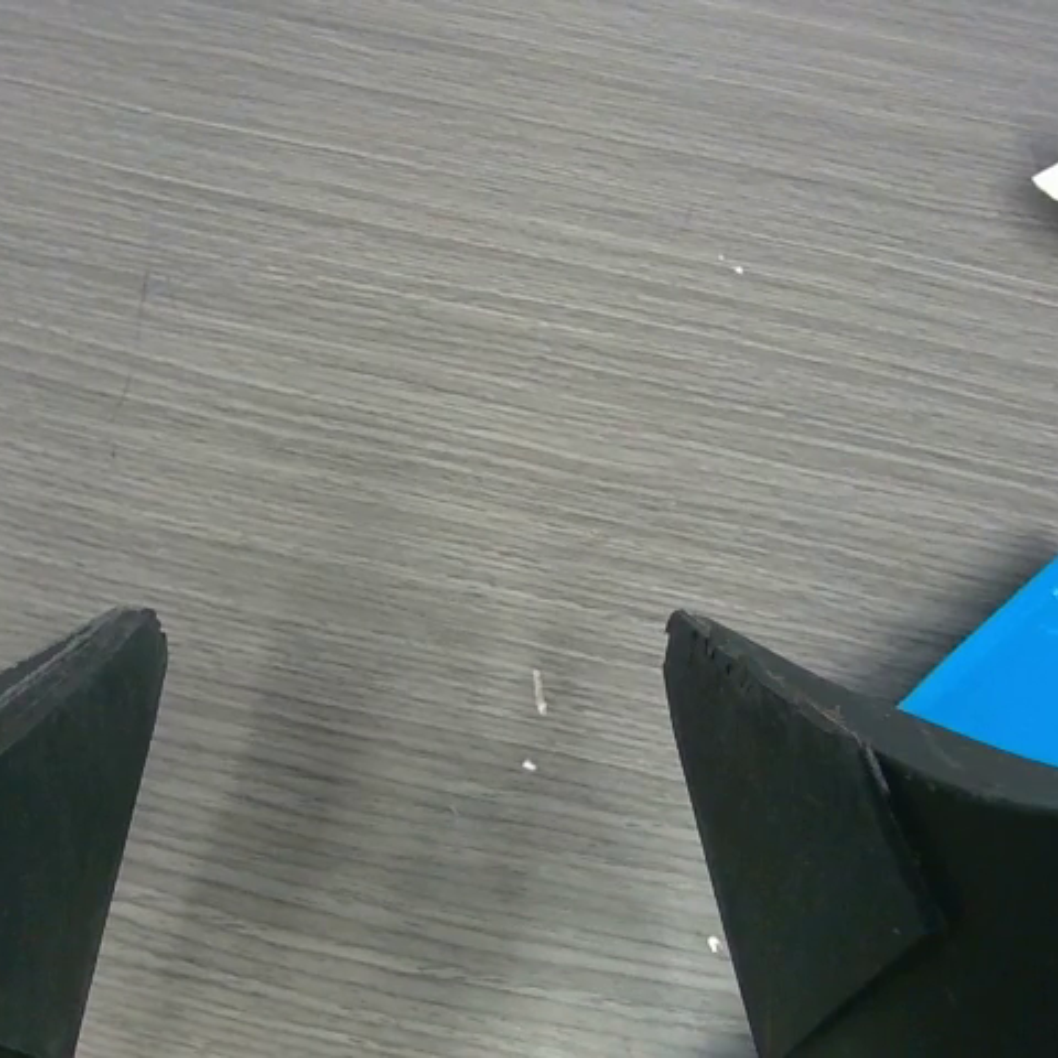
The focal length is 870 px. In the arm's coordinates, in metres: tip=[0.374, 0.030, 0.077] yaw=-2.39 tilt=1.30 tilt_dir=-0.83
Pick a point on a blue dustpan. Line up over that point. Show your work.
Blue dustpan: pixel (1041, 684)
Going straight down, the gripper lands at: (403, 716)
Gap right in the picture ≈ 0.162 m
Gap up in the picture ≈ 0.009 m
Picture right, in the arm's axes = (cos(yaw), sin(yaw)) = (cos(-2.39), sin(-2.39)) = (-0.731, -0.683)
Picture up, in the arm's axes = (-sin(yaw), cos(yaw)) = (0.683, -0.731)
Move = gap right × picture right + gap up × picture up = 0.162 × (-0.731, -0.683) + 0.009 × (0.683, -0.731) = (-0.112, -0.117) m
Goal = tip + move = (0.374, 0.030) + (-0.112, -0.117) = (0.262, -0.087) m
Distance to move = √((-0.112)² + (-0.117)²) = 0.162 m
Lined up before the move (within 0.02 m)? 0.162 ≥ 0.02, so no
